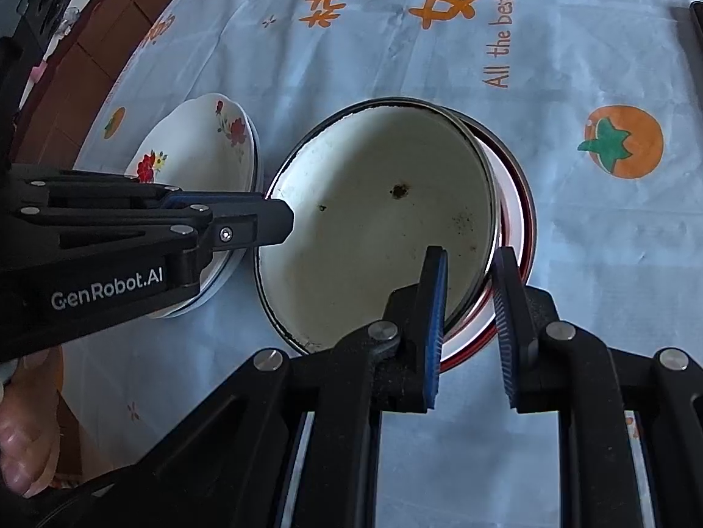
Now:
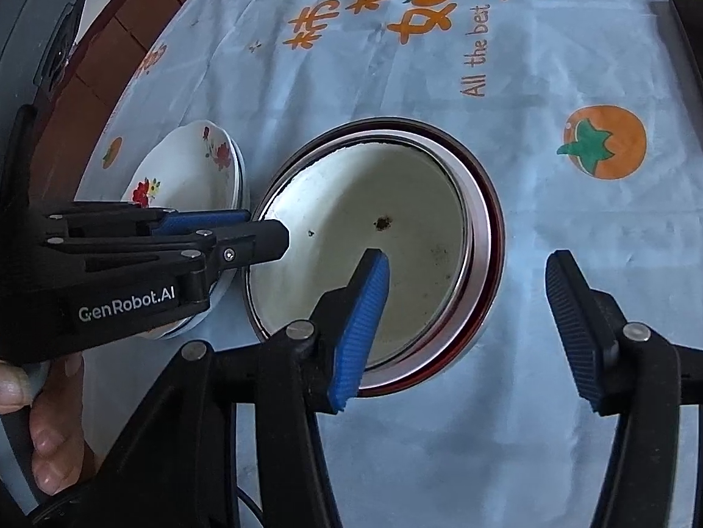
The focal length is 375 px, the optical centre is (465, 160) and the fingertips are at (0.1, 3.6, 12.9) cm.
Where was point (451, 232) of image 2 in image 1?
[475, 202]
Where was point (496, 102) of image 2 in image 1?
[519, 94]
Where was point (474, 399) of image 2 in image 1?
[486, 388]
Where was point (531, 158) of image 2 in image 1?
[552, 152]
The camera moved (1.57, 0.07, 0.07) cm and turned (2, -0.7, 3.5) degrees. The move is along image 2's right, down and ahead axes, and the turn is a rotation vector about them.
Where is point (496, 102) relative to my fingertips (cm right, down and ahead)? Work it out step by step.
In image 1: (519, 94)
Lens distortion: small
With the camera's turn undone = (519, 94) rotated by (-2, 0.7, -3.5) degrees = (520, 104)
Shift in x = 520 - 496 = 24 px
Pixels from centre = 520 - 465 = 55 px
Depth = (focal length * move right - pixels from centre * move ahead) / shift = (375 * 1.57 - 55 * 0.07) / 24 = (588.75 - 3.85) / 24 = 584.9 / 24 = 24.4 cm
Right of the camera = (x - centre x) * depth / focal length = (496 - 465) * 24.4 / 375 = 2.0 cm
Down from the camera = (y - centre y) * depth / focal length = (102 - 160) * 24.4 / 375 = -3.8 cm
From the fingertips = (right, down, depth) - fingertips = (2.0, -3.8, 24.4) - (0.1, 3.6, 12.9) = (1.9, -7.4, 11.5) cm
Between the fingers? no
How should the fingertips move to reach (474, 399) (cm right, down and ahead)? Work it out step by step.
In image 1: (486, 388)
Lens distortion: too large to triangulate
Depth: about 16.0 cm
Right of the camera: about 0.5 cm
Down from the camera: about 11.9 cm
From the fingertips = (right, down, depth) - fingertips = (0.5, 11.9, 16.0) - (0.1, 3.6, 12.9) = (0.4, 8.3, 3.1) cm
Between the fingers? no
